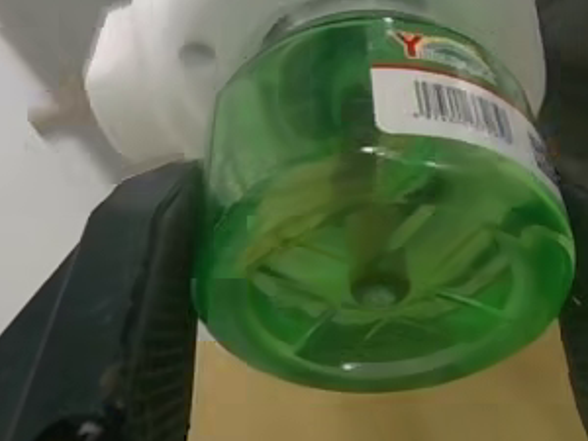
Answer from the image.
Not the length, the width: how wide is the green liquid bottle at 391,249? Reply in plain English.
The breadth of the green liquid bottle at 391,249 is about 3.8 centimetres.
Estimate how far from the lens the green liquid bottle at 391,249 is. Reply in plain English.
In camera coordinates, the green liquid bottle at 391,249 has a depth of 8.1 centimetres.
